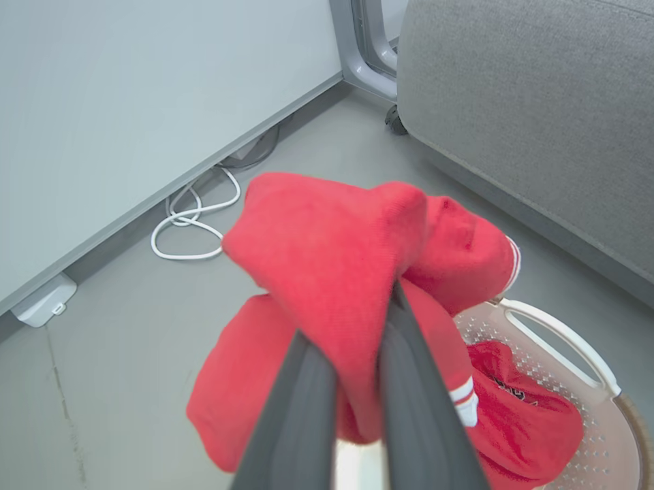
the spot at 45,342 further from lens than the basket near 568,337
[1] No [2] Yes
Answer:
[2]
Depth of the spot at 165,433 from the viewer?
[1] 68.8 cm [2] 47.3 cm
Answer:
[2]
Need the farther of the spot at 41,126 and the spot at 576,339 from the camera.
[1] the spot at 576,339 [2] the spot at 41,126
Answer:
[2]
